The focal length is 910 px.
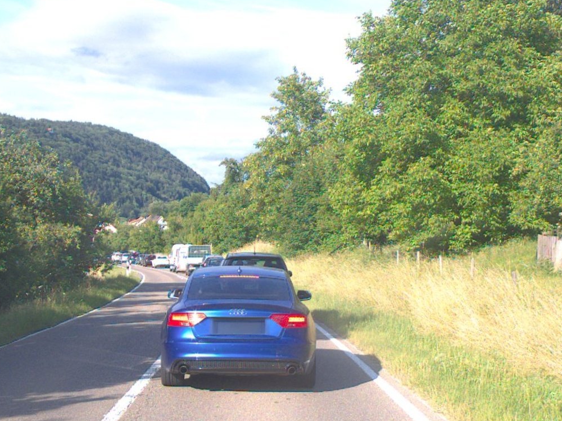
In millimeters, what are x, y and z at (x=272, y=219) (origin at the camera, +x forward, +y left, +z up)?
(68390, 600, -669)

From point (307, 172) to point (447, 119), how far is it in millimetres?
28047

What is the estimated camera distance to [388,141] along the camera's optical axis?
35.6 metres

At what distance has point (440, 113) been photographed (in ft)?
119

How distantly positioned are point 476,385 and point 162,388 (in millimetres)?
3573

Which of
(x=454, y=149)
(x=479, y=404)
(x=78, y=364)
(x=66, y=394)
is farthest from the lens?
(x=454, y=149)

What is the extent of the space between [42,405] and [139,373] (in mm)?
2771

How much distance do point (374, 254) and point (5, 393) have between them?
3332cm

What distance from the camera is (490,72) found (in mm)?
34758

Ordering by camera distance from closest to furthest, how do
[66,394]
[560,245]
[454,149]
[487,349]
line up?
1. [66,394]
2. [487,349]
3. [560,245]
4. [454,149]

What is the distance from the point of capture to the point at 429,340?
1461cm

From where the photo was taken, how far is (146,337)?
56.1 ft

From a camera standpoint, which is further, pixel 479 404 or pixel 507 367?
pixel 507 367

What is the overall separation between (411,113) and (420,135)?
1.17m

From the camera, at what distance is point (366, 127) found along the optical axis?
35.5 metres

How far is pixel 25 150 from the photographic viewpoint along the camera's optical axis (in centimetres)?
3467

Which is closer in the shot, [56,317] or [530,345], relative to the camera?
[530,345]

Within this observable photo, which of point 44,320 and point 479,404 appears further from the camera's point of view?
point 44,320

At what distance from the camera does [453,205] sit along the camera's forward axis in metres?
35.4

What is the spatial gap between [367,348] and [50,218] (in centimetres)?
2173

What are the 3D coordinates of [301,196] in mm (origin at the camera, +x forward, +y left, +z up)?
(61490, -1381, 918)

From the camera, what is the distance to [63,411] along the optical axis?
343 inches

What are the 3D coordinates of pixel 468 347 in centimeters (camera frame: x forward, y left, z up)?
(1316, -273, -189)
